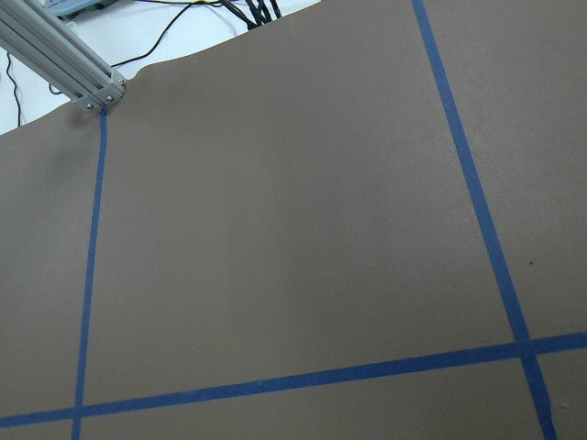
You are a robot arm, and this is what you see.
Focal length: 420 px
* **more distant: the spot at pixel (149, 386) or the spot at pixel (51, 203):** The spot at pixel (51, 203)
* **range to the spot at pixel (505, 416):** 11.0 inches
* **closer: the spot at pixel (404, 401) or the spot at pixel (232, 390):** The spot at pixel (404, 401)
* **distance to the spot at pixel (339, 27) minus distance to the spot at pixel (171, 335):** 2.4 inches
